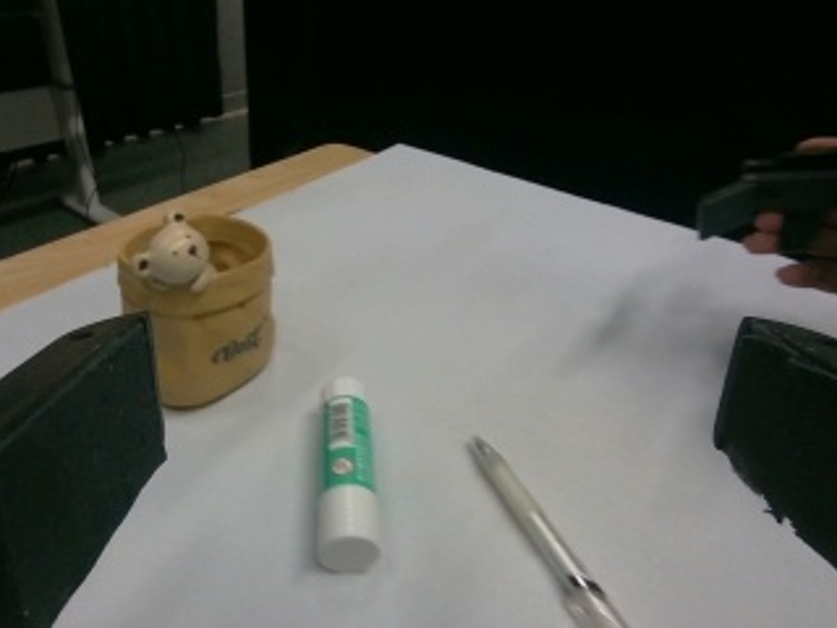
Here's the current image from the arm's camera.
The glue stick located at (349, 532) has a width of 2 cm.
